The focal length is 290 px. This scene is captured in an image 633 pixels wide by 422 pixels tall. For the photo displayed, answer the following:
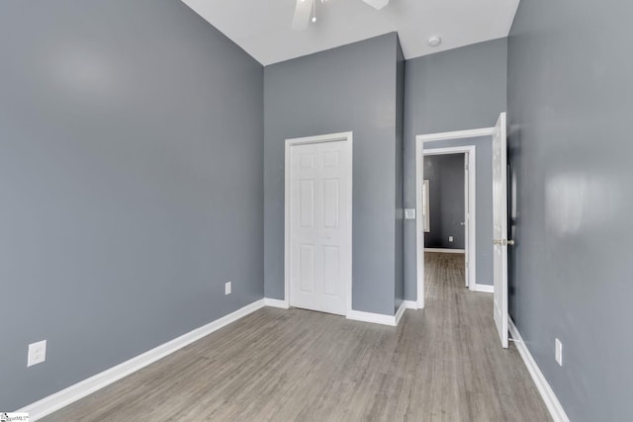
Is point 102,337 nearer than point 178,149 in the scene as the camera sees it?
Yes

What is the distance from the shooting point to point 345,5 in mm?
2613

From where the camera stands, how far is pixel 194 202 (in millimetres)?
2750

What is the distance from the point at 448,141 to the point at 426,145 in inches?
14.0

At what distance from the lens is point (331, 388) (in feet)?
6.56

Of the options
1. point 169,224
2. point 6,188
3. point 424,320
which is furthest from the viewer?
point 424,320

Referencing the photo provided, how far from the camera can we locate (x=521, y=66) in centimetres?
254

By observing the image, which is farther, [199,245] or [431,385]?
[199,245]

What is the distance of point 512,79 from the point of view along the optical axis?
2873 millimetres

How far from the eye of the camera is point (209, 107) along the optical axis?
2.89 metres

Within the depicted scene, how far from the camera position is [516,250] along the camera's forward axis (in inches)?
108

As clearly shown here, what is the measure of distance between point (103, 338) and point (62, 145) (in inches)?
52.3

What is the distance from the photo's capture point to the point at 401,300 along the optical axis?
11.1 feet

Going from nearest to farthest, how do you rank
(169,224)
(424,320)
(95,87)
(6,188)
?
(6,188) < (95,87) < (169,224) < (424,320)

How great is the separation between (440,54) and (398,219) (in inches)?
80.6

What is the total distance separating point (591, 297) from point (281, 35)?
335cm

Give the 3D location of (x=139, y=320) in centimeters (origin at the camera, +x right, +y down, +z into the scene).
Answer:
(-140, 87, 226)

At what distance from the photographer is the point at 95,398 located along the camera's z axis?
6.14 feet

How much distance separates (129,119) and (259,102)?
1.79 metres

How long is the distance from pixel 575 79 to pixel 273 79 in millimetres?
3102

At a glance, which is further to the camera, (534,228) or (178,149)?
(178,149)

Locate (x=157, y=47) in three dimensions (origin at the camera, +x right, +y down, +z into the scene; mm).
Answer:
(-1326, -1363, 2387)

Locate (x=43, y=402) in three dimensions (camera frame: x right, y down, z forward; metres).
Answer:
(-1.63, 1.14, 1.70)
